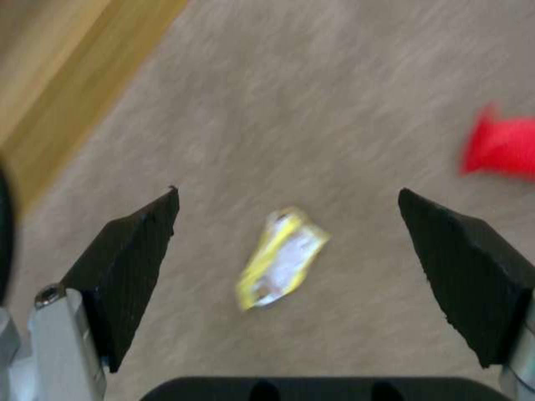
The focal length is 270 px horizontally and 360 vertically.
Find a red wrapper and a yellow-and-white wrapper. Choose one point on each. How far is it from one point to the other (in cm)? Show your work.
Red wrapper: pixel (501, 146), depth ~ 26.3 cm
Yellow-and-white wrapper: pixel (282, 258), depth ~ 31.4 cm
Gap across the image ~ 23.1 cm
Depth gap = 31.4 - 26.3 = 5.1 cm
Distance = sqrt(gap across the image**2 + depth gap**2) = sqrt(23.1**2 + 5.1**2) = 23.7 cm
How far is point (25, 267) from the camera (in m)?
0.441
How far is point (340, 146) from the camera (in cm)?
33.2
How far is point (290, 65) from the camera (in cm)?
39.0
